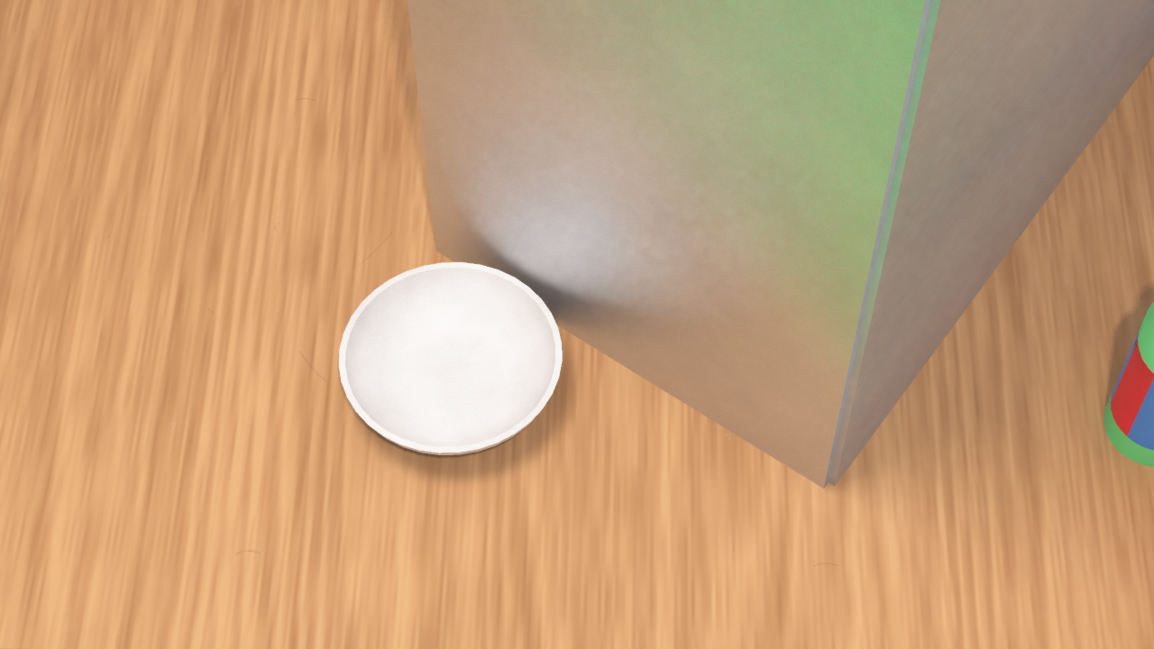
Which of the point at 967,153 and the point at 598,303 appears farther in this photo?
the point at 598,303

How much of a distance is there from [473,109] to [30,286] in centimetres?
26.3

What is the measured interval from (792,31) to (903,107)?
1.85 inches

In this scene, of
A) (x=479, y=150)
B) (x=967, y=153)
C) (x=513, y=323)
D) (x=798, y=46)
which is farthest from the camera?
(x=513, y=323)

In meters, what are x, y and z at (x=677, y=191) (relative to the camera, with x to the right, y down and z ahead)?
(0.041, -0.054, 0.824)

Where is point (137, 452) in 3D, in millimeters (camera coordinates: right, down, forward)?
(-205, 60, 945)

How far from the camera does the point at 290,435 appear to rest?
3.113ft

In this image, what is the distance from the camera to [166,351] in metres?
0.974

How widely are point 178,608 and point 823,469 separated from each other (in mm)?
297

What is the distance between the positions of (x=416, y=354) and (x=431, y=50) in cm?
16.7

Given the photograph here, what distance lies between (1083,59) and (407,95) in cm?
35.0

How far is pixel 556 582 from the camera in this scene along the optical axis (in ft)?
2.978

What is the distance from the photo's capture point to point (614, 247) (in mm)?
890

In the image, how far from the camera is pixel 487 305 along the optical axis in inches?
38.32

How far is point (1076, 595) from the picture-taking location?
0.903 m

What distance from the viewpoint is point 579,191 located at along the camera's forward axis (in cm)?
87.4

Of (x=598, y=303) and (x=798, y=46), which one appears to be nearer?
(x=798, y=46)

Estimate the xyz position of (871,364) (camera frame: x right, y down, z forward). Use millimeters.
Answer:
(125, 17, 859)

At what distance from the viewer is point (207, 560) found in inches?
36.02

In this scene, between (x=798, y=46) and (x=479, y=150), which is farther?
(x=479, y=150)

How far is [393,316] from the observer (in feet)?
3.177

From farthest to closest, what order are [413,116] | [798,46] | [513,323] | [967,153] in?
[413,116] → [513,323] → [967,153] → [798,46]

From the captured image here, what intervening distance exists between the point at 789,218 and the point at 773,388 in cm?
12.7
